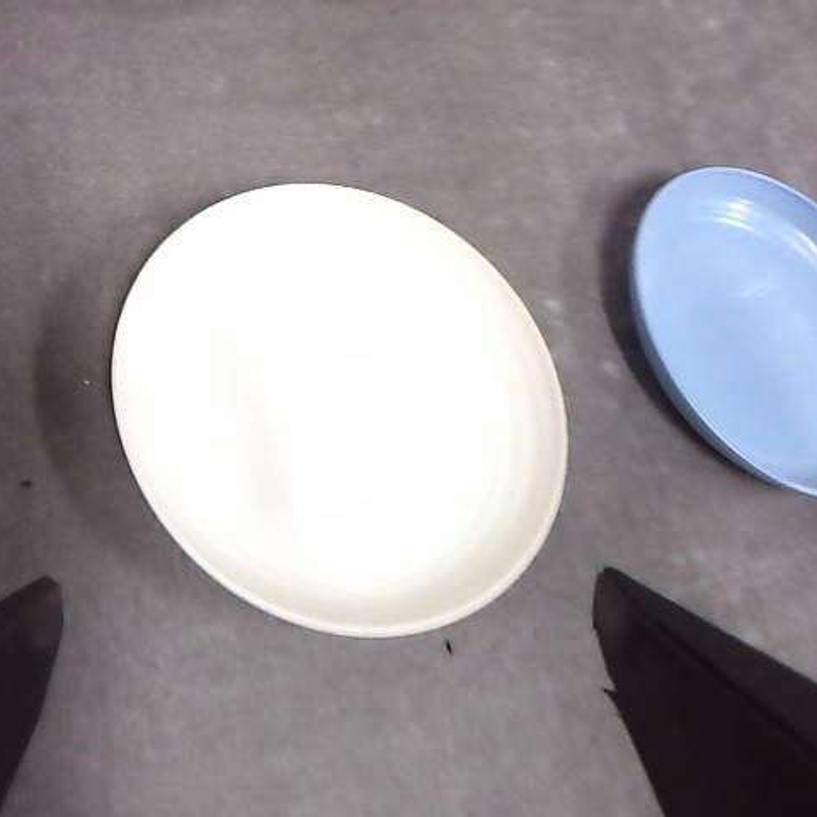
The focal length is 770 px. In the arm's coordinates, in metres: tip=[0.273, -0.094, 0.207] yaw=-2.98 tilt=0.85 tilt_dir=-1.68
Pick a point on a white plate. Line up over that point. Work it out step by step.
White plate: pixel (339, 409)
Going straight down, the gripper lands at: (187, 704)
Offset right in the image ~ 0.056 m
Offset up in the image ~ 0.123 m
Image right, in the arm's axes = (cos(yaw), sin(yaw)) = (cos(-2.98), sin(-2.98)) = (-0.987, -0.161)
Image up, in the arm's axes = (-sin(yaw), cos(yaw)) = (0.161, -0.987)
Move = offset right * image right + offset up * image up = 0.056 * (-0.987, -0.161) + 0.123 * (0.161, -0.987) = (-0.035, -0.130) m
Target = tip + move = (0.273, -0.094) + (-0.035, -0.130) = (0.238, -0.224) m
Length of the move = sqrt((-0.035)**2 + (-0.130)**2) = 0.135 m
Lined up to begin with (within 0.02 m)? 0.135 >= 0.02, so no
